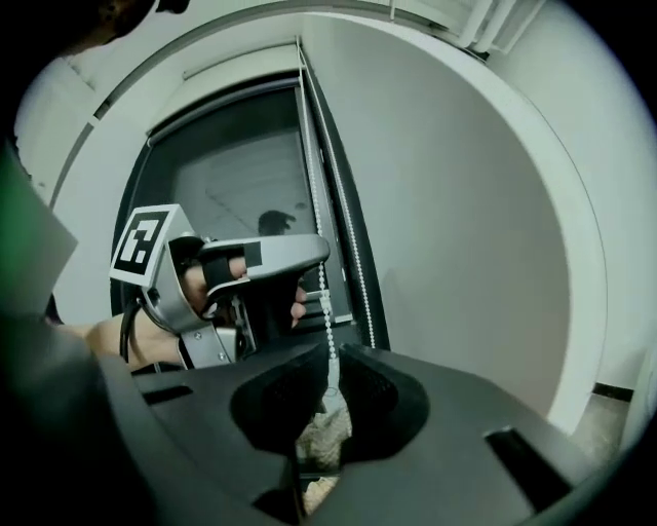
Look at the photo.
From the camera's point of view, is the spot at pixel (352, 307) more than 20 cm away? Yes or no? yes
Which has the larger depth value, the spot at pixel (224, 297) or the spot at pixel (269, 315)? the spot at pixel (269, 315)
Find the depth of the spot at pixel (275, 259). 11.4 cm
